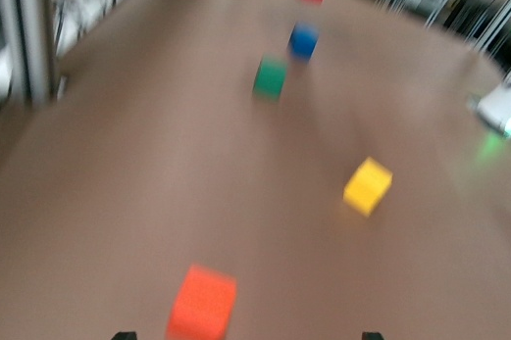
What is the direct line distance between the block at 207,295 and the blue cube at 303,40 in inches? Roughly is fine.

Roughly 28 inches.

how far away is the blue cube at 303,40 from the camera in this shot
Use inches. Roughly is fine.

Roughly 35 inches.

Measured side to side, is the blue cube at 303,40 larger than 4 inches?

Nope.

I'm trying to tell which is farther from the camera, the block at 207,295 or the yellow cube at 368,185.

The yellow cube.

